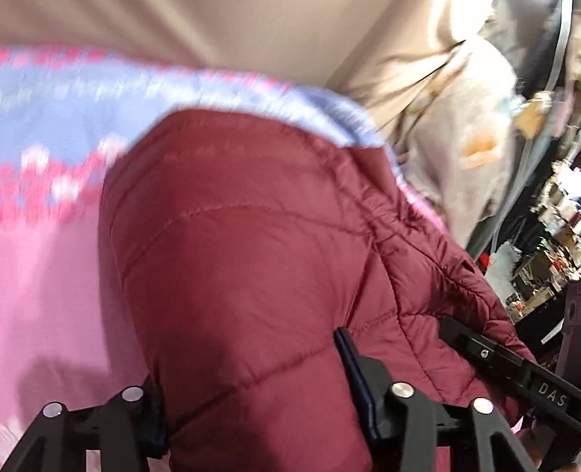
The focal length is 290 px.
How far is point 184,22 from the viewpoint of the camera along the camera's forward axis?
1.286ft

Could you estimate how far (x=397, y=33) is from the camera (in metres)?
0.544

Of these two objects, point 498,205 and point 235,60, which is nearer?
point 235,60

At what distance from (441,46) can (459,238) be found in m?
0.539

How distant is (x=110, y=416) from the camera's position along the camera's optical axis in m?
0.057

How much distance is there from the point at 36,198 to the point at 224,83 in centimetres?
43.1

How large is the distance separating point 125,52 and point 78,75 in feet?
0.339

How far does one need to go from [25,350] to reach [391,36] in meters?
0.825

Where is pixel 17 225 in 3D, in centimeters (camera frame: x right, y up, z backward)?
(-25.3, 1.8, -18.4)

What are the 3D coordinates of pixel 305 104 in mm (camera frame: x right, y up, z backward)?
(38, 301, -618)

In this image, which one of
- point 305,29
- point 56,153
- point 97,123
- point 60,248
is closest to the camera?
point 60,248

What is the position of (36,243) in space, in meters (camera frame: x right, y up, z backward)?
(-0.224, 0.000, -0.186)

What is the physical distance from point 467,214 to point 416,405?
0.691m

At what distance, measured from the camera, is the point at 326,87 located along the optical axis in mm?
675

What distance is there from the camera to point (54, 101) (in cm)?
27.7

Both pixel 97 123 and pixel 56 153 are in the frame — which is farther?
pixel 97 123

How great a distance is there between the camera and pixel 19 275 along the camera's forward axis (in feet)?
0.520

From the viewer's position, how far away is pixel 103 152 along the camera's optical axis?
0.982 feet

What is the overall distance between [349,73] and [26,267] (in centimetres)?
72.3

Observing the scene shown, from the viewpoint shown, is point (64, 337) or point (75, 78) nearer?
point (64, 337)

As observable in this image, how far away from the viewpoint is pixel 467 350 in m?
0.165

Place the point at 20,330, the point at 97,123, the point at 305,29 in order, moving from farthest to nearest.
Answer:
the point at 305,29 → the point at 97,123 → the point at 20,330

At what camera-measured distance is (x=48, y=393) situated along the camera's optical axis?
0.120m
